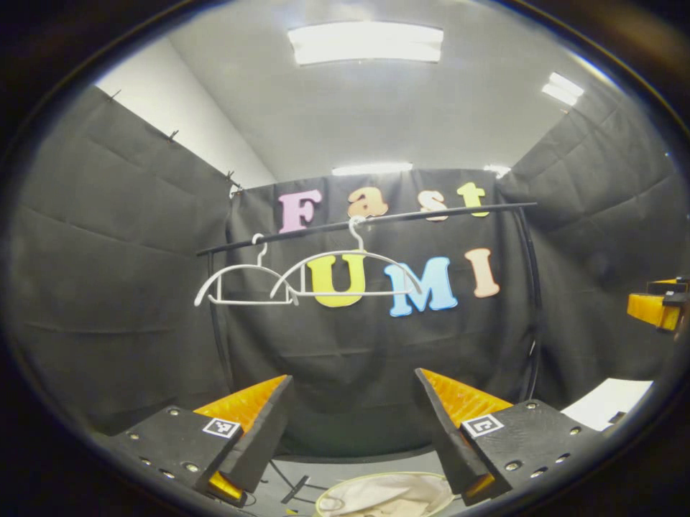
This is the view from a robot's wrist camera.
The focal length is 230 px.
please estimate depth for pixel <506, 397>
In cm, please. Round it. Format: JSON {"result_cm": 73}
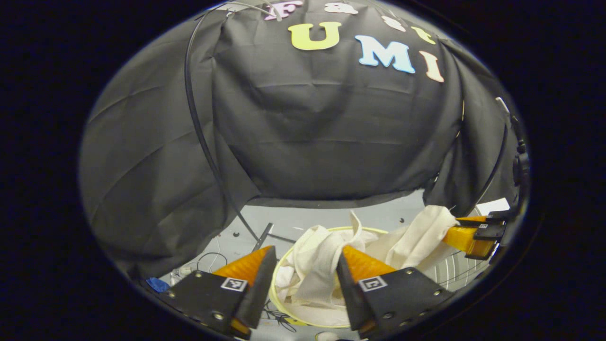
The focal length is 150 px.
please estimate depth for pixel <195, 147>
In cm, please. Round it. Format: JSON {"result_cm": 76}
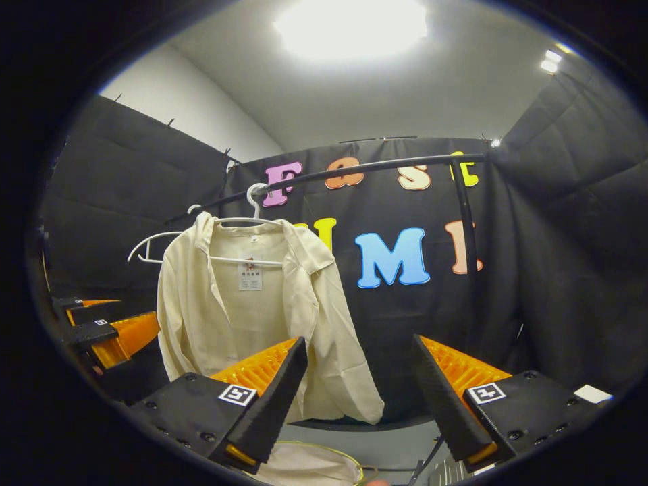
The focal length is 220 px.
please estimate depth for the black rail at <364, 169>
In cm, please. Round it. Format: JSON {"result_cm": 38}
